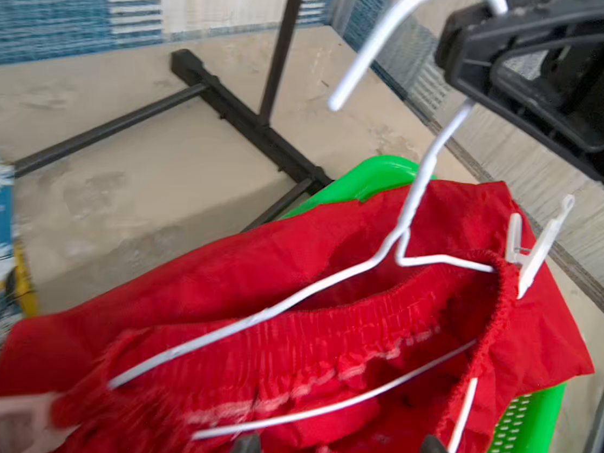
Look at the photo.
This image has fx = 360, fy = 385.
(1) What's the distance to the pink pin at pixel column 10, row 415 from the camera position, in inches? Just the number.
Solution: 6.7
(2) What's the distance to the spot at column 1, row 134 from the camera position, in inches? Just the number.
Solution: 14.3
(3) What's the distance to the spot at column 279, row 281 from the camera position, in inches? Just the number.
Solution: 11.1
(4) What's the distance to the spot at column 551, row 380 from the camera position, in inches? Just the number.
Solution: 11.7
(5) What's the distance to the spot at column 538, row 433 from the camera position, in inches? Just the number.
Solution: 11.4
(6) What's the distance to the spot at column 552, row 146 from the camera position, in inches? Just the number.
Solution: 4.7
